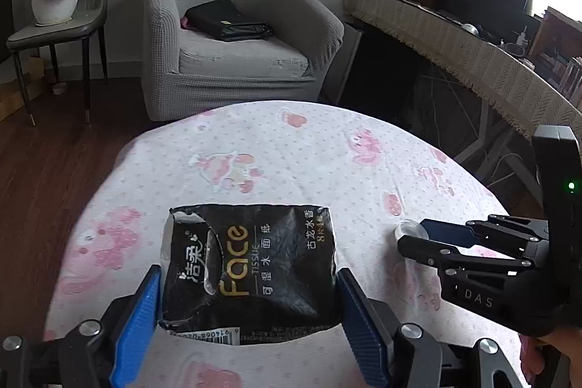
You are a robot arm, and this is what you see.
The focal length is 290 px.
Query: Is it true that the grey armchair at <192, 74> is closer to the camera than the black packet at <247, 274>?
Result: No.
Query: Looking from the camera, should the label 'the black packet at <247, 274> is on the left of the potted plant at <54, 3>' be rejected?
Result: Yes.
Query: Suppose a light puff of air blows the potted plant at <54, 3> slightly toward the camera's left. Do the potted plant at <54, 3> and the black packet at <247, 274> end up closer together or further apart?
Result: Further apart.
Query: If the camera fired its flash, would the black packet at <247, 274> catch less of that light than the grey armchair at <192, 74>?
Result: No.
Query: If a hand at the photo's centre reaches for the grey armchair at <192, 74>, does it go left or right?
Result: Left.
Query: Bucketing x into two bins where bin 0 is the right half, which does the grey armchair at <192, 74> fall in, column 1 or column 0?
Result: Column 1.
